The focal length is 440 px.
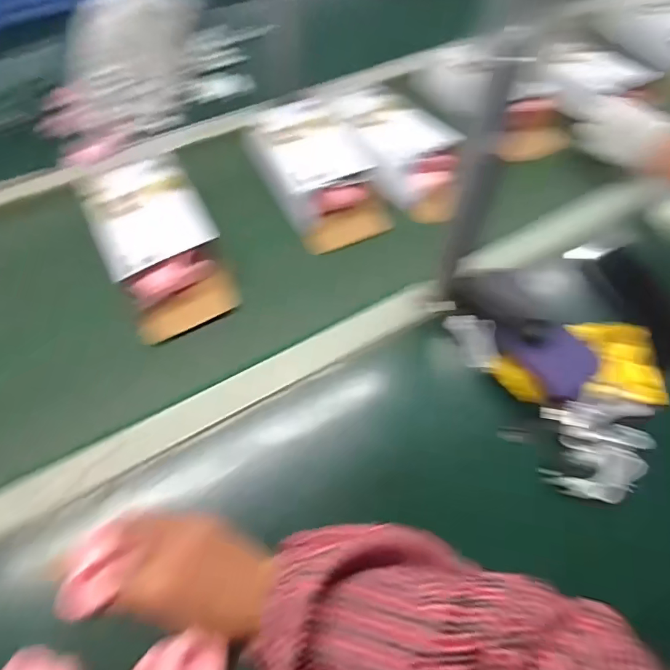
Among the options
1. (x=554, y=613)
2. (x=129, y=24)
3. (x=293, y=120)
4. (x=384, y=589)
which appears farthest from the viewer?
(x=129, y=24)

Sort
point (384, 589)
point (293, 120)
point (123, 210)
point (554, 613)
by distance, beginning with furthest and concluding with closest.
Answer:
point (293, 120) → point (123, 210) → point (384, 589) → point (554, 613)

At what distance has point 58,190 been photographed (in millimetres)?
594

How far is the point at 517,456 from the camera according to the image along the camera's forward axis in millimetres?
742

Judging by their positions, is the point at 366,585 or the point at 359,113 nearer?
the point at 366,585

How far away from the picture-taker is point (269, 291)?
34.59 inches

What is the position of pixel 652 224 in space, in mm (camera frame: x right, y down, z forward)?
(478, -168, 629)

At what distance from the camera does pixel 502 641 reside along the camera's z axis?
296 mm

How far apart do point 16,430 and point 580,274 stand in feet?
2.422

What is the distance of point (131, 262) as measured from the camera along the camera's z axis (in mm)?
506

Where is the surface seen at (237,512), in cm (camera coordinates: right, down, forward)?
(-17.7, 32.1, 84.5)

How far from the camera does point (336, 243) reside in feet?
1.832

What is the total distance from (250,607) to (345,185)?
460mm

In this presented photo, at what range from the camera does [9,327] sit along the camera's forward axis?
572 mm

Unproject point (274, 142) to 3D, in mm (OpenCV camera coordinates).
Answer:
(-83, -270, 596)

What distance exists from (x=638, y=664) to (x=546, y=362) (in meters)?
0.268

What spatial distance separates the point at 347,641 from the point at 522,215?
0.725 meters

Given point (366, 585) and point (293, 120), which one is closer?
point (366, 585)

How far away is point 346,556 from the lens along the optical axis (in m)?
0.344

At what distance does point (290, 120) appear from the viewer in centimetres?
60.0

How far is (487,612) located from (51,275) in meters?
0.625

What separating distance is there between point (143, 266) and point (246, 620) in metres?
0.352

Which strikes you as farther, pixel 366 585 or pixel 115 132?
pixel 115 132
